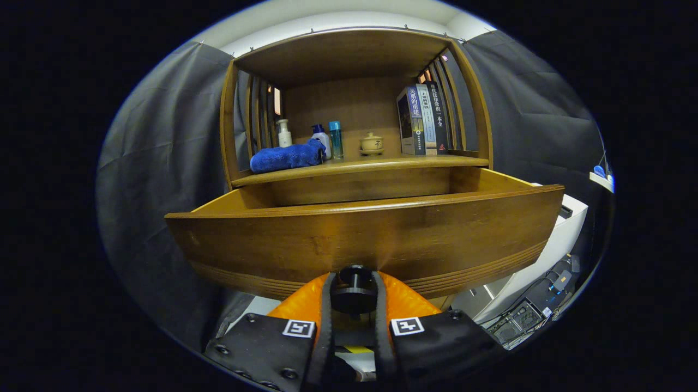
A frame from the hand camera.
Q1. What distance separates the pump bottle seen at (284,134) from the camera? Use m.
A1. 0.551 m

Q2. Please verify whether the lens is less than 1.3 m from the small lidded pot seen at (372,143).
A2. yes

